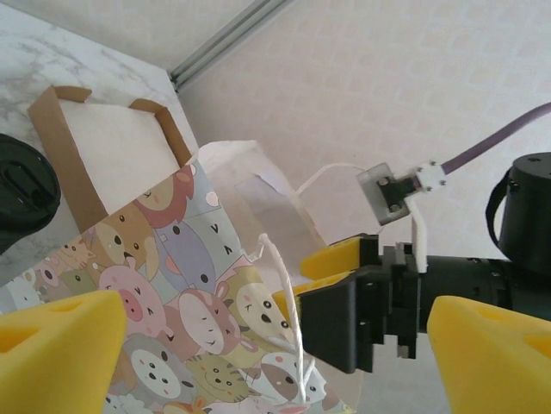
What distance separates the open brown box at (x=103, y=147) from pixel (x=374, y=247) in cm? Round it. Number only.
38

Give the 3D distance separating pixel (x=26, y=313) and pixel (x=513, y=340). (Unit: cm) Round it. Number only.
10

is pixel (x=205, y=59) more distant from the lens than pixel (x=374, y=247)
yep

When you look at this picture and think about how far things are from the camera, which would you say is nearer, the open brown box at (x=103, y=147) or pixel (x=404, y=72)?
open brown box at (x=103, y=147)

Pixel (x=97, y=52) and pixel (x=513, y=340): which is further from the camera?
pixel (x=97, y=52)

Camera-to-pixel (x=26, y=313) range in cm? Round it. Number only.
8

